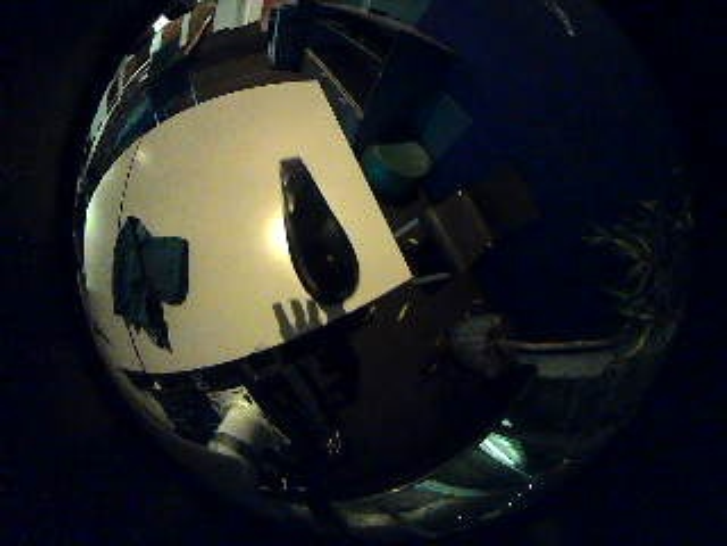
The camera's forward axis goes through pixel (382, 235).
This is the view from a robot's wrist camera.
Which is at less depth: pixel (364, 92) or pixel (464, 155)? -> pixel (364, 92)
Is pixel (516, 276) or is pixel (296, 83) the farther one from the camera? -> pixel (516, 276)
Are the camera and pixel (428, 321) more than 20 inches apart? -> yes
